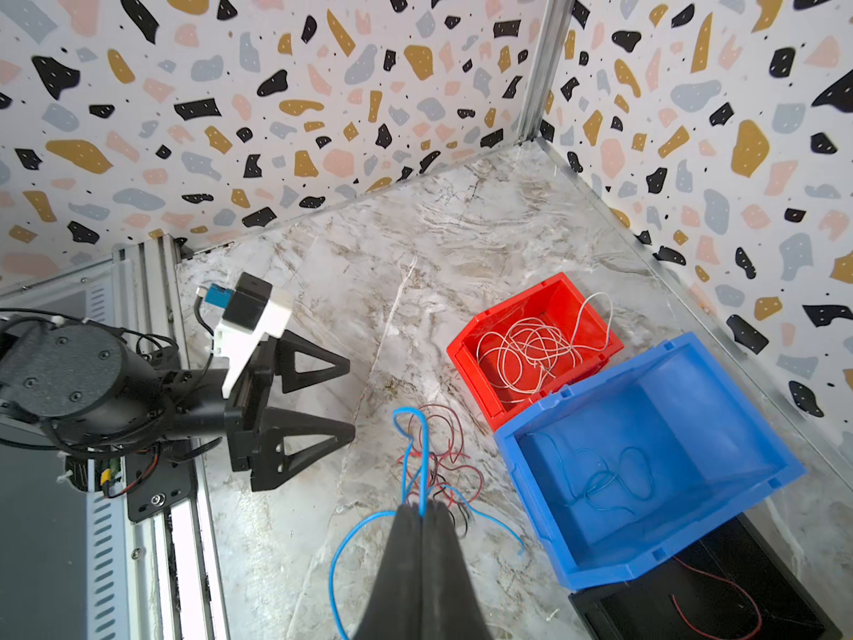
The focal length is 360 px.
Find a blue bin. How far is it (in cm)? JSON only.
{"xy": [660, 421], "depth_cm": 46.6}
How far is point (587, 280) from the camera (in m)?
0.576
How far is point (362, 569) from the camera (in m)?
0.392
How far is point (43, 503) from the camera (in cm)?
41.8
